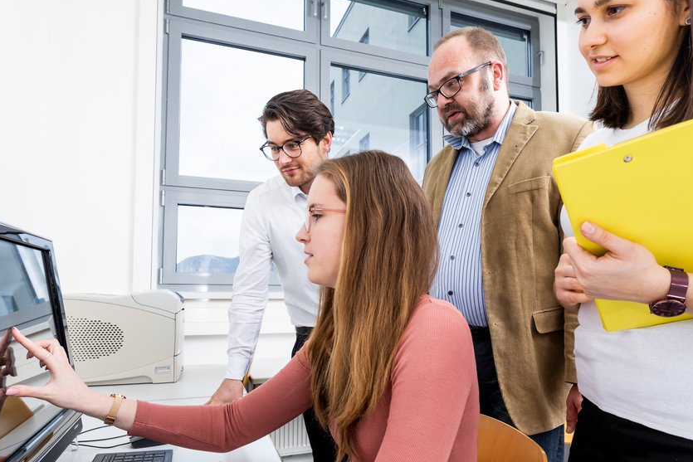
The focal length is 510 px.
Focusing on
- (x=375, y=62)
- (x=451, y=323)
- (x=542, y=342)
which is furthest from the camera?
(x=375, y=62)

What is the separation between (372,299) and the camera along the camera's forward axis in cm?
83

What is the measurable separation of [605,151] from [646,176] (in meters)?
0.06

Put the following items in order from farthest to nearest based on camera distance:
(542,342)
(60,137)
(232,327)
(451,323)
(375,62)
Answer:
1. (375,62)
2. (60,137)
3. (232,327)
4. (542,342)
5. (451,323)

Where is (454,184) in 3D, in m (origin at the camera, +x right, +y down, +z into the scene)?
(0.33, -0.14, 1.57)

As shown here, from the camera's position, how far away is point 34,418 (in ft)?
2.73

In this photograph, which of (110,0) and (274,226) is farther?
(110,0)

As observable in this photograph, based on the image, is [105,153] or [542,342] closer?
[542,342]

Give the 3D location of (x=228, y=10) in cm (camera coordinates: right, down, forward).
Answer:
(-64, -121, 300)

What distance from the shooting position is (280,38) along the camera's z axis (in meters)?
3.01

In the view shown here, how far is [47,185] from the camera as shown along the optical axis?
7.93 ft

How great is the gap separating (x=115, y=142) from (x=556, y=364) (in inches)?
86.6

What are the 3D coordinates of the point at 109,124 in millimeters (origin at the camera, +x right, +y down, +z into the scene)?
(-1110, -491, 2545)

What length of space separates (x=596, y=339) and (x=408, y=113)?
2685 mm

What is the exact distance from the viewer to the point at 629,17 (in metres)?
0.78

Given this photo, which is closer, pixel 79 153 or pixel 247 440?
pixel 247 440

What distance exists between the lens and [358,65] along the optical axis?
3.15 meters

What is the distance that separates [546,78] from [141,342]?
3.10 meters

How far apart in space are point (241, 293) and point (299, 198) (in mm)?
387

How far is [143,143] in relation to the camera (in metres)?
2.56

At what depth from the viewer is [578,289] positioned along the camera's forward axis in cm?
84

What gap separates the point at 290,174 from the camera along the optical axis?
1785 mm

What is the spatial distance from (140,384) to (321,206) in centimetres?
130
